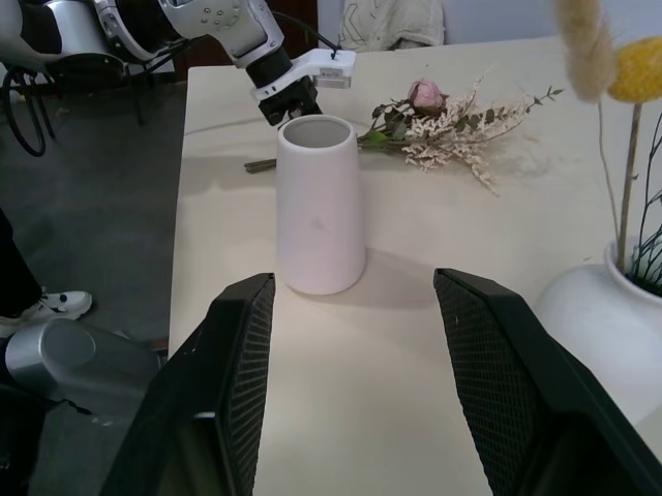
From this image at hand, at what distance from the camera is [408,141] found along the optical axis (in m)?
0.47

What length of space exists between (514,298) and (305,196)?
0.22m

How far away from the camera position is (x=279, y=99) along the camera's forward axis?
1.401ft

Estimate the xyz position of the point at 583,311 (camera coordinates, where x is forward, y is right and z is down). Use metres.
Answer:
(0.209, 0.134, 0.034)

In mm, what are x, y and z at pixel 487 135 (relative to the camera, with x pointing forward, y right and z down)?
(458, 183, -125)

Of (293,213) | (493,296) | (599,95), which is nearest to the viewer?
(493,296)

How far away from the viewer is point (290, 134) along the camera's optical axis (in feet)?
0.96

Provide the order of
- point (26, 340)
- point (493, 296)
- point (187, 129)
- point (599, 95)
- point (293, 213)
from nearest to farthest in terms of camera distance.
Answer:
point (493, 296) < point (599, 95) < point (293, 213) < point (26, 340) < point (187, 129)

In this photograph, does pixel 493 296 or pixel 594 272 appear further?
pixel 594 272

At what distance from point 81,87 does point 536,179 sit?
49.3 cm

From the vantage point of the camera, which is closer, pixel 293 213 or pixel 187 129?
pixel 293 213

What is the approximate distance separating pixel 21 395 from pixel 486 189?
544mm

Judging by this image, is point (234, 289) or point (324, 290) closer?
point (234, 289)

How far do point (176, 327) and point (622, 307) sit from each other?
0.30 meters

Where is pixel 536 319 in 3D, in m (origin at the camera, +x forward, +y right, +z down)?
(0.070, 0.037, 0.013)

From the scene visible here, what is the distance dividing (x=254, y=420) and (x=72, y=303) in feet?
4.39

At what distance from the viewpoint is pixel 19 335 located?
42.1 centimetres

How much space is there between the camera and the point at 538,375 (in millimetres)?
60

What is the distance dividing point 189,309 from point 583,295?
28.4 cm

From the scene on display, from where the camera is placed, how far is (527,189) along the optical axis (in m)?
0.47

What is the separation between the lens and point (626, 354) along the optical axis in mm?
209

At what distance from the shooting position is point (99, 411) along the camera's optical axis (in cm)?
47.9

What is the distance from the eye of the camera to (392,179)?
0.48m
